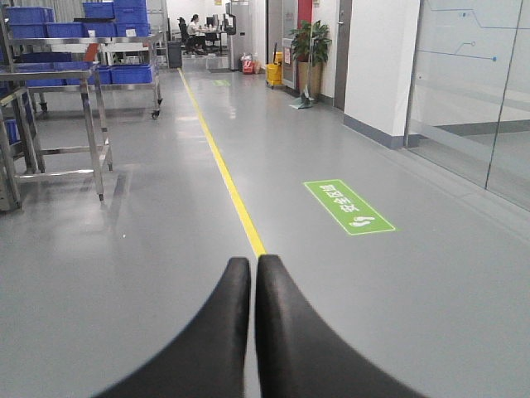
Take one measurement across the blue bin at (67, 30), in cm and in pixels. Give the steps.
Real span ≈ 36.4 cm
Endpoints: (47, 30), (84, 30)
Apparent span = 84 - 47 = 37 px
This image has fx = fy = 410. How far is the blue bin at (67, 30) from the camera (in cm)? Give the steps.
Depth = focal length · real span / apparent span = 410 · 36.4 / 37 = 403.4 cm
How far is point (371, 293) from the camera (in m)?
1.625
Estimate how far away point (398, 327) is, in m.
1.442
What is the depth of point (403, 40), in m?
3.148
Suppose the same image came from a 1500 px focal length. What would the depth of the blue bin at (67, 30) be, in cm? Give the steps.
Depth = focal length · real span / apparent span = 1500 · 36.4 / 37 = 1475.7 cm
